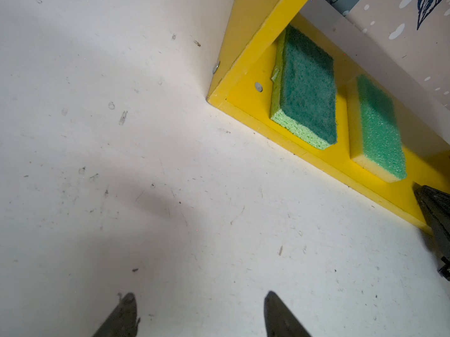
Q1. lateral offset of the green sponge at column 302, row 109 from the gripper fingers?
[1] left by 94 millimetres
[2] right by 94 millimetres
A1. 2

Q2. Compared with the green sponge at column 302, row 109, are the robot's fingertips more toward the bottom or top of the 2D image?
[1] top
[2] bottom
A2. 2

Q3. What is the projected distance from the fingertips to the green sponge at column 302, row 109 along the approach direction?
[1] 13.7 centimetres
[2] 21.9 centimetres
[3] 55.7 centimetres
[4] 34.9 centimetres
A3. 1

